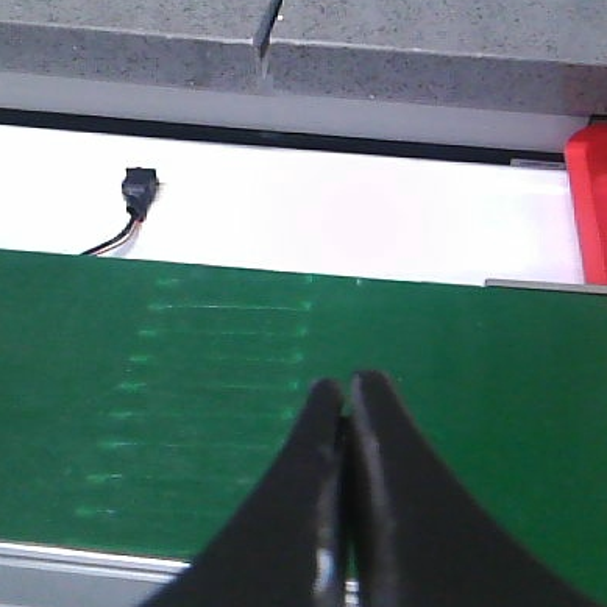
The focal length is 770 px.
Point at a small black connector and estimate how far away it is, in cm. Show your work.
Pixel: (139, 186)
Opposite edges: (130, 214), (145, 169)
Span in pixels = √((145 - 130)² + (214 - 169)²) = 47 px
Actual span ≈ 3.3 cm
Distance = focal length · actual span / span in pixels = 770 · 3.3 / 47 = 54.1 cm
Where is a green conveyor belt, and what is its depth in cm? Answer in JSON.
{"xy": [53, 400], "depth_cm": 34.1}
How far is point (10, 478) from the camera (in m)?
0.32
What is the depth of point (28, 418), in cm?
33.5
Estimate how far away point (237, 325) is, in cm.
36.7
